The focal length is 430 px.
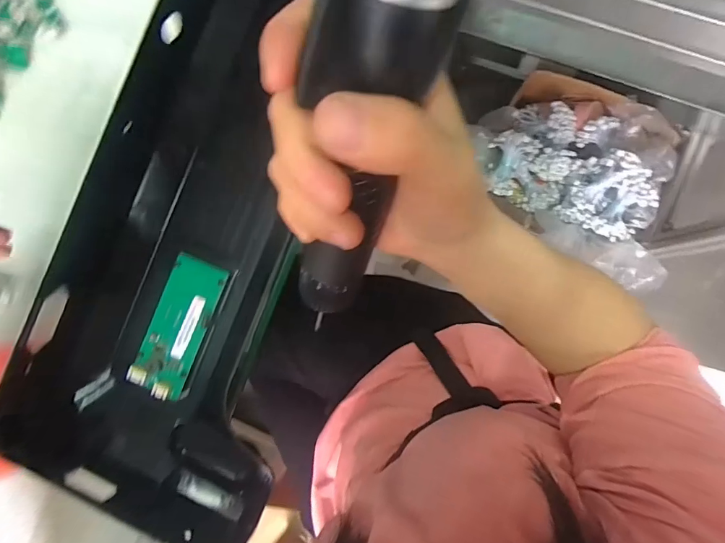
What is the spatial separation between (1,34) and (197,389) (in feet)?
1.231

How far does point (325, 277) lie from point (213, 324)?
0.180 metres

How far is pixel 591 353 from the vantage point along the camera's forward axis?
0.286m

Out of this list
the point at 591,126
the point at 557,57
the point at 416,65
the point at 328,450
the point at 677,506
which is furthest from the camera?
the point at 557,57

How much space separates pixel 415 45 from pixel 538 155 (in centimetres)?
80.7

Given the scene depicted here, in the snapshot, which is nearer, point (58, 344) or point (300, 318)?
point (58, 344)

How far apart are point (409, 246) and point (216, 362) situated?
225 mm

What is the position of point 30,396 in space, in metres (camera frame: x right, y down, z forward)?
(-0.254, 0.096, 0.327)

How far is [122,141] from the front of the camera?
31.7cm

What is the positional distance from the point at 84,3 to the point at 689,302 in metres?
1.257

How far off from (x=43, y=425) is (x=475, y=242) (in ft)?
1.194

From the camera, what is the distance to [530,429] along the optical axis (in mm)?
290

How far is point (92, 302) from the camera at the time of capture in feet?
1.114

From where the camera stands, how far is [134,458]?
34.5cm

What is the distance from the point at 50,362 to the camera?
0.328 metres

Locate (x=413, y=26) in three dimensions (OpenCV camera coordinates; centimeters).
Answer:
(1.5, -7.1, 12.5)

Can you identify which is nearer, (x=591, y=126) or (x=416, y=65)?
(x=416, y=65)

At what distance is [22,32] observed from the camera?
40.0 centimetres

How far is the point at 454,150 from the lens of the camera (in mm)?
143

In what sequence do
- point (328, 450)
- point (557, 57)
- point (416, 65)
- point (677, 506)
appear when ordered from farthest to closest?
point (557, 57)
point (328, 450)
point (677, 506)
point (416, 65)

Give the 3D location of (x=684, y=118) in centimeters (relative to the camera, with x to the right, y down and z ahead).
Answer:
(74.3, -35.3, 99.1)

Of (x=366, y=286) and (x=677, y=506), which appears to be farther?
(x=366, y=286)

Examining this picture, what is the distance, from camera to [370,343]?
0.660 metres
